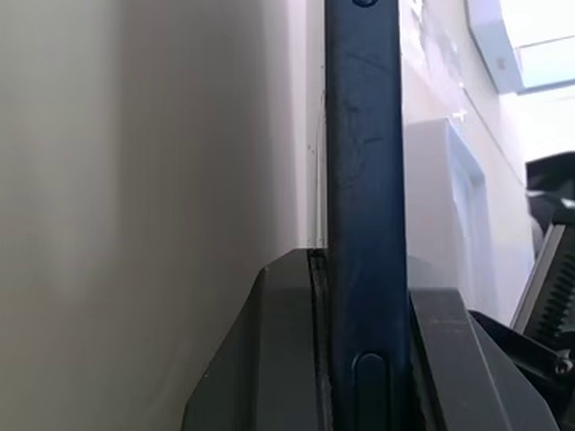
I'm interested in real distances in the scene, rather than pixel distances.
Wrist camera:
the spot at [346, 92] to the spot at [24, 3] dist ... 0.046 meters
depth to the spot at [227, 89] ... 0.127 meters
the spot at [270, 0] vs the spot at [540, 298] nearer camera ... the spot at [270, 0]
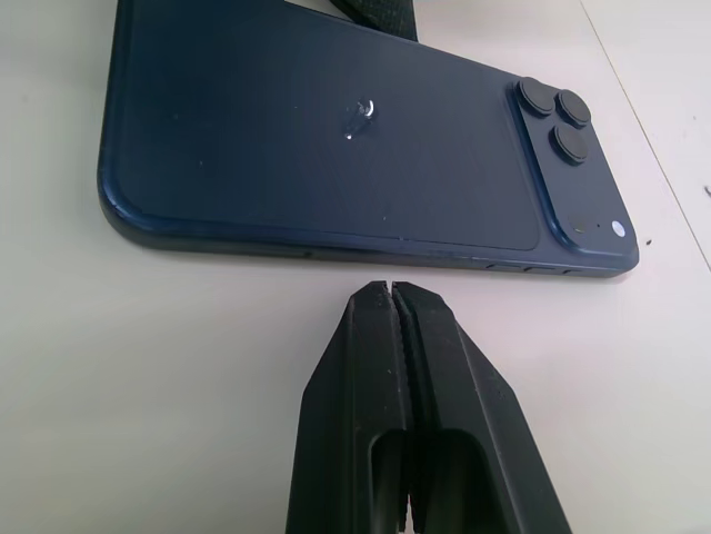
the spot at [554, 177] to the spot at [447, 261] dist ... 0.060 meters
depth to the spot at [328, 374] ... 0.067 meters
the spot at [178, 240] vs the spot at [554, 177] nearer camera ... the spot at [178, 240]
